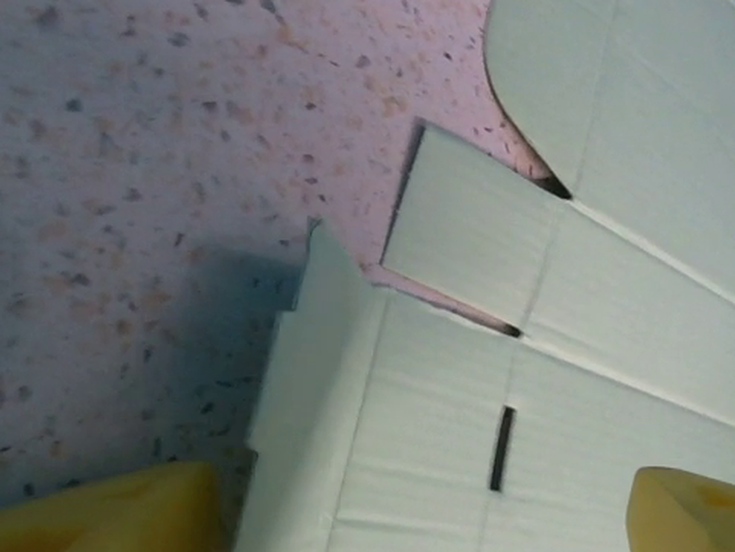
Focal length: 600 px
<question>Need the closer of point 723,529 and point 417,5 to the camera.</question>
<answer>That would be point 723,529.</answer>
<question>Which is at less depth: point 202,531 or the sheet at 613,369?</question>
<answer>That would be point 202,531.</answer>
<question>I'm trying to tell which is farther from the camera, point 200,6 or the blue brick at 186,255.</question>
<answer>I can't answer that: there isn't a blue brick in the photo.</answer>
<question>i need the depth for point 520,60</question>
<answer>Point 520,60 sits about 0.156 m away.</answer>
